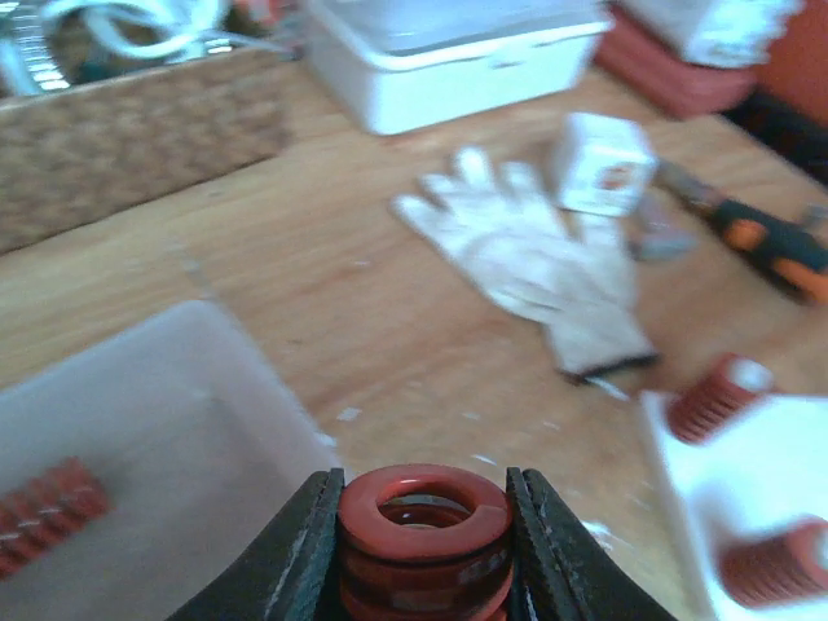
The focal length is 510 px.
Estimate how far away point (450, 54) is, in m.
0.393
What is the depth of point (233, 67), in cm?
30.8
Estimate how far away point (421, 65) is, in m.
0.381
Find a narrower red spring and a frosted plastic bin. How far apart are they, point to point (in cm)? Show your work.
Narrower red spring: at (738, 381), depth ~ 24.0 cm
Frosted plastic bin: at (174, 408), depth ~ 25.9 cm
Offset in the image plane ~ 28.1 cm
Depth offset = 25.9 - 24.0 = 1.9 cm
Total distance = sqrt(offset in the image plane**2 + depth offset**2) = sqrt(28.1**2 + 1.9**2) = 28.2 cm
